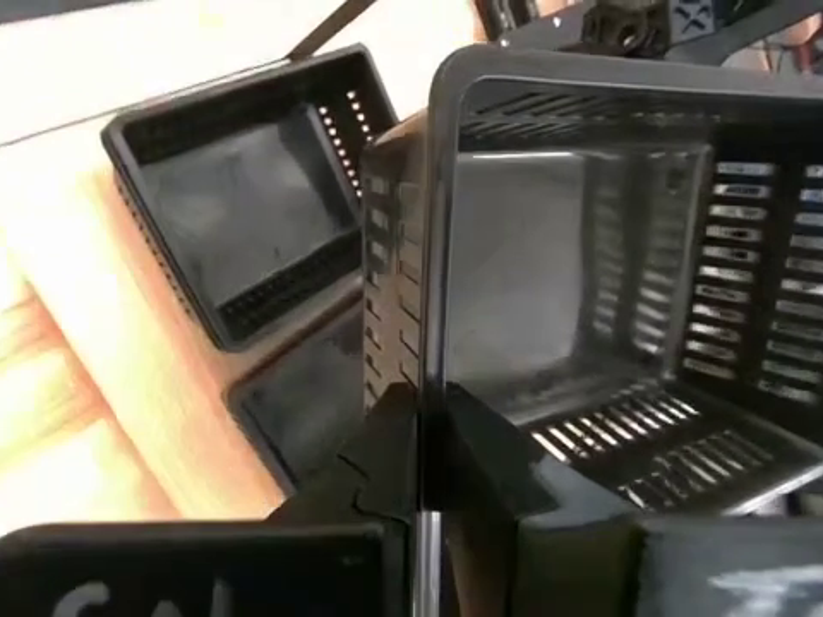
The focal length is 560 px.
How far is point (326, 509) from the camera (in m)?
0.06
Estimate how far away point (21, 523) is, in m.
0.29
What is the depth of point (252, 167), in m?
0.33
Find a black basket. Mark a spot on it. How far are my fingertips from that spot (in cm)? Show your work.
Where the fingertips would meet: at (420, 411), depth: about 11.0 cm
Black basket: at (235, 156), depth: about 32.9 cm
Ahead = object depth - fingertip depth = 32.9 - 11.0 = 21.9 cm
Right of the fingertips: about -8.9 cm
Down from the fingertips: about -11.3 cm
Straight-line distance = sqrt(ahead^2 + right^2 + down^2) = sqrt(21.9^2 + (-8.9)^2 + (-11.3)^2) = 26.2 cm
